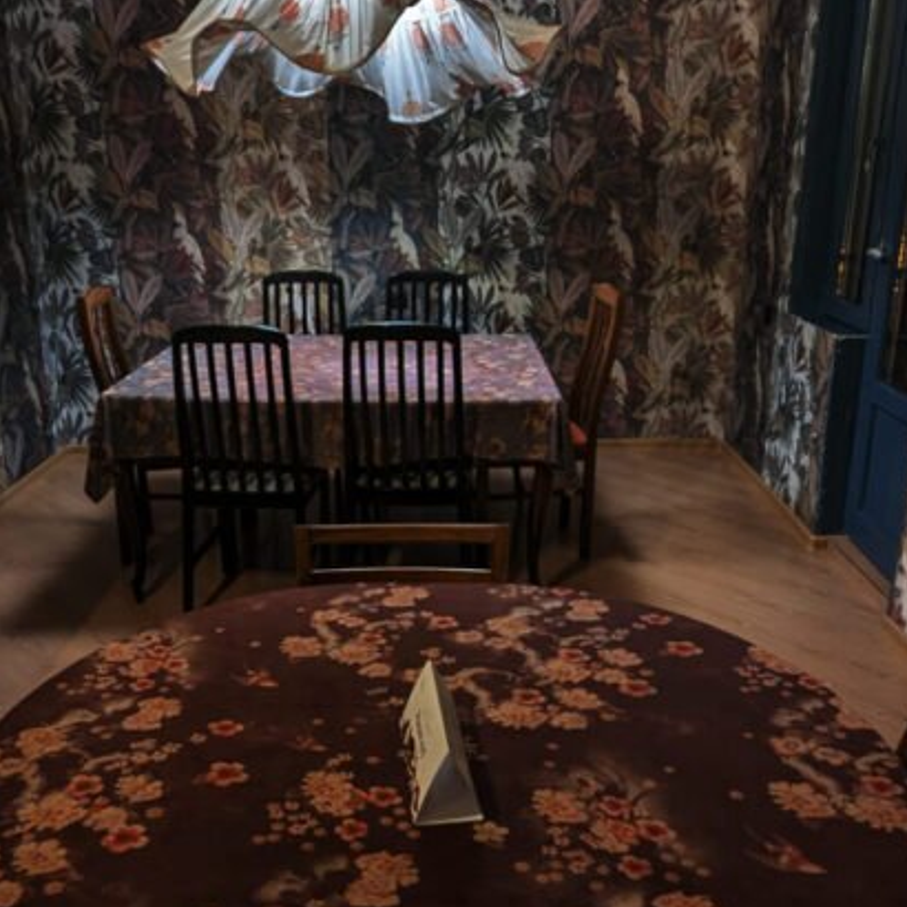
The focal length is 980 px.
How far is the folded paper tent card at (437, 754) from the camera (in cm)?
102.1
